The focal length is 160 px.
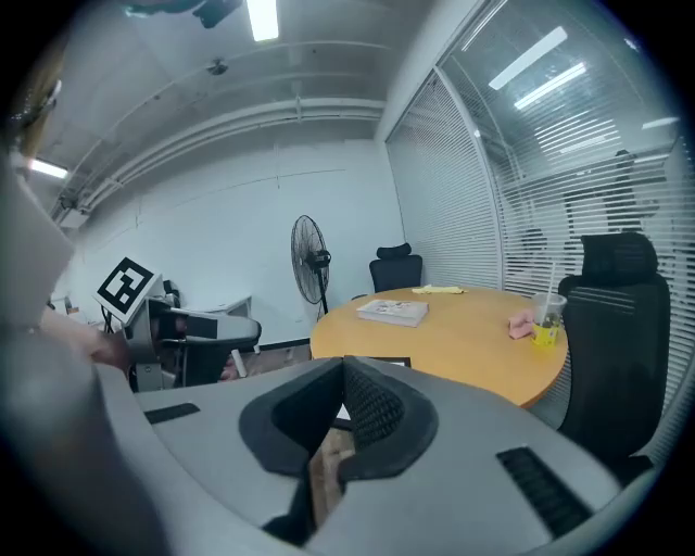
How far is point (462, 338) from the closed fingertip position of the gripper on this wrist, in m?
0.477

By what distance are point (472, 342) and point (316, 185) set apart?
2.077 m

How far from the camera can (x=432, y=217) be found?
4.130ft

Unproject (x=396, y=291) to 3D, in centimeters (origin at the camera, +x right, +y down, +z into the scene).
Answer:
(34.0, 11.7, 107.6)

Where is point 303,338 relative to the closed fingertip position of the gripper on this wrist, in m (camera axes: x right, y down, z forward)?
(-0.532, 0.751, 1.838)

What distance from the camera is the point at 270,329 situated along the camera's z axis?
188.0 cm

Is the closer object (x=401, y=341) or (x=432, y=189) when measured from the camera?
(x=401, y=341)

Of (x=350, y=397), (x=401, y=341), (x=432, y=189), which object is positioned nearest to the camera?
(x=350, y=397)

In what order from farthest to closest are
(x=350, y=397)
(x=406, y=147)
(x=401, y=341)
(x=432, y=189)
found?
(x=406, y=147) > (x=432, y=189) > (x=401, y=341) > (x=350, y=397)

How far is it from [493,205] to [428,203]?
2.048 ft

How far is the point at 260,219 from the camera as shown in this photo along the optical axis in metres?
1.779

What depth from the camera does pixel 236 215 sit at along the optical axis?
1.731m

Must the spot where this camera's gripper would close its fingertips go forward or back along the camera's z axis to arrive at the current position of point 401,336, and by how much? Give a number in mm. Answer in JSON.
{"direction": "forward", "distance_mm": 394}

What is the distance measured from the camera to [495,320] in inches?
17.27

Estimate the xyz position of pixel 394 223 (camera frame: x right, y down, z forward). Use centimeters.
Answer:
(58.2, -61.8, 189.1)

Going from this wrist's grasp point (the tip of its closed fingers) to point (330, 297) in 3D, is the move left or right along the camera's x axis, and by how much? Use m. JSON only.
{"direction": "left", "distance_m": 0.182}

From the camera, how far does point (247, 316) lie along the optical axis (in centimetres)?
177.8

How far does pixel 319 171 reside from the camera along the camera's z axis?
6.030ft

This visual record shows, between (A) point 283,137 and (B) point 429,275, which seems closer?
(B) point 429,275

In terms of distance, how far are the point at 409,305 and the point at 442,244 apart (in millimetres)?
835

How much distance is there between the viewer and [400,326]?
0.569 m

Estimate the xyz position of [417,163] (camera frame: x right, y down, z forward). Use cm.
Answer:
(64.9, -101.4, 126.5)

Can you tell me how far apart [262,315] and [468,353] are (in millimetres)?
2048

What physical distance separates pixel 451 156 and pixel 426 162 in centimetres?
29.4

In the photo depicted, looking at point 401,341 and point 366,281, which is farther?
point 366,281

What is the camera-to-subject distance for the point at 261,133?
1.689 metres

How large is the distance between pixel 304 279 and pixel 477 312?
126.5 cm
